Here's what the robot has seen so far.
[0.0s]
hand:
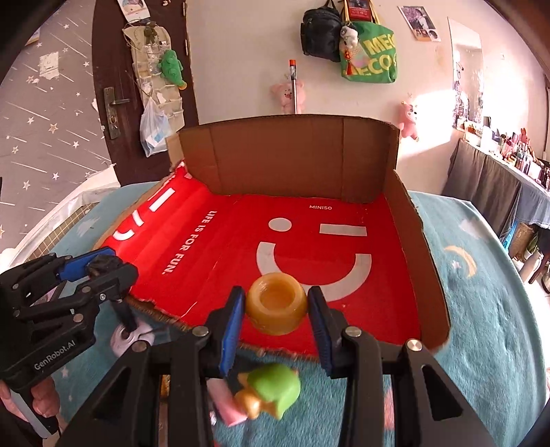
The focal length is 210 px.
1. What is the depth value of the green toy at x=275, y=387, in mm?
115 mm
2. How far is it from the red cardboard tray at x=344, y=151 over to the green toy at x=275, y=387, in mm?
295 mm
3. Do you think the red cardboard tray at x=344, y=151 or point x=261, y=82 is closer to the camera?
The red cardboard tray at x=344, y=151
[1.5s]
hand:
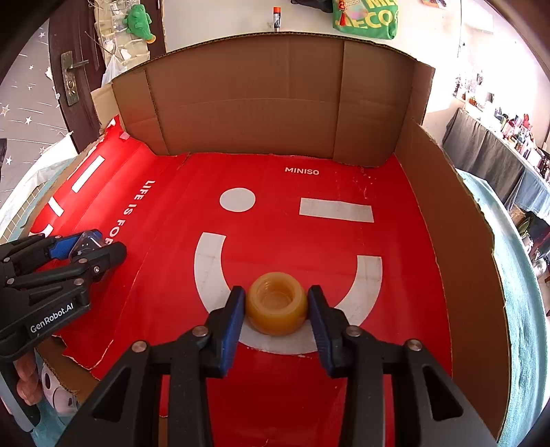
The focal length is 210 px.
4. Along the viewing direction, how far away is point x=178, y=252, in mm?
149 mm
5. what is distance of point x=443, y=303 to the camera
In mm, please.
91 mm
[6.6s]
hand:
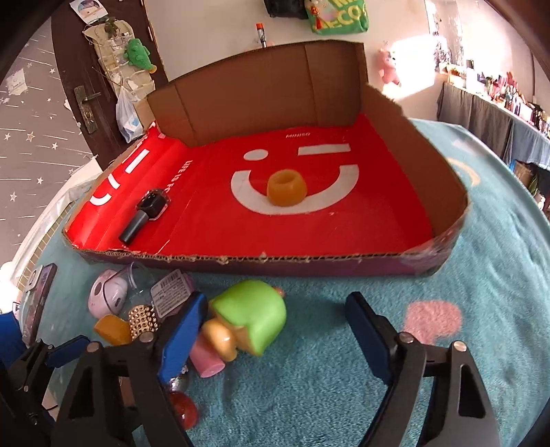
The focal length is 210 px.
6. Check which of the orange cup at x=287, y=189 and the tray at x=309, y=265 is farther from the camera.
The orange cup
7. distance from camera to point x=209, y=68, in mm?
227 mm
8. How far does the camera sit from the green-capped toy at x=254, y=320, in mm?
96 mm
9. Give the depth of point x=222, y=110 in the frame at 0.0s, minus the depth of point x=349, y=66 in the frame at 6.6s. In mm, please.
1012 mm
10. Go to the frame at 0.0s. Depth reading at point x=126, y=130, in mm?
716 mm
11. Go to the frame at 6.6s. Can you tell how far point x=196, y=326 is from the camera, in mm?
98 mm
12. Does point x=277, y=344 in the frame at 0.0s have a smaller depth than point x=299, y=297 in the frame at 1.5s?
No
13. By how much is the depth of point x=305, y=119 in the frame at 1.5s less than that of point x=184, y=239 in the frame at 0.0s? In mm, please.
104 mm
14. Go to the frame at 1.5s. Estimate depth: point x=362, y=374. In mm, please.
50 mm
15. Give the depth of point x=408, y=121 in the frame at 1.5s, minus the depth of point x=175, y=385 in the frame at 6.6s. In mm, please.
53 mm
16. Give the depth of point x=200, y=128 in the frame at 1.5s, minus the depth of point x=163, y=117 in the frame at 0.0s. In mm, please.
-605 mm
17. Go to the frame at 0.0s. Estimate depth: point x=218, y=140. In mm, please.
316 mm
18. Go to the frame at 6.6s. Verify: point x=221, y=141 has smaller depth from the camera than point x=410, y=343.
No
